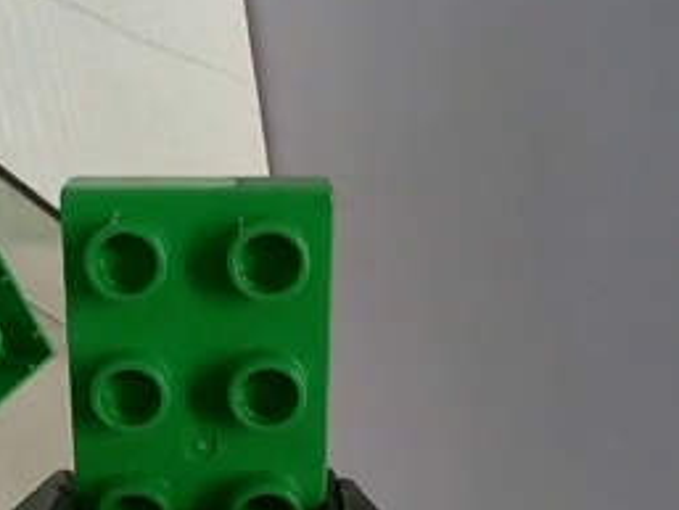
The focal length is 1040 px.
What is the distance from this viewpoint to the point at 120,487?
123 millimetres

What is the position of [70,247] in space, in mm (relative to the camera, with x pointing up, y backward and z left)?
(1, -120, 32)

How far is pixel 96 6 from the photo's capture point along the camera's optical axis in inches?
11.34

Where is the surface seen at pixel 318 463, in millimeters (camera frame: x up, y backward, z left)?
(-26, -127, 3)

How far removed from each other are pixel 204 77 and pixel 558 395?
0.467 feet

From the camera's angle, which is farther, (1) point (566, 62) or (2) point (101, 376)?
(1) point (566, 62)

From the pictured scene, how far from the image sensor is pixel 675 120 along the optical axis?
0.266 m

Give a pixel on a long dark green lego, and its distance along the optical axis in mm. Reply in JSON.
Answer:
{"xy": [199, 405], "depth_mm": 126}

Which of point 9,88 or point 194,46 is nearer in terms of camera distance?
point 9,88

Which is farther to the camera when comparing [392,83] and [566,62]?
[392,83]

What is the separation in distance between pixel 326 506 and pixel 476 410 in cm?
20.3

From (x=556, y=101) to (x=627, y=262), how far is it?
0.152 ft

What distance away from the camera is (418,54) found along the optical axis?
30.5 centimetres

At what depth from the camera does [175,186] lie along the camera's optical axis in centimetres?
12.2

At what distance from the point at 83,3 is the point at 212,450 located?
7.52 inches

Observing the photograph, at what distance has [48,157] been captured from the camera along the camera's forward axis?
277mm

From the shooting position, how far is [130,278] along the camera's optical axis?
0.401 feet

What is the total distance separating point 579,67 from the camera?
0.278 metres
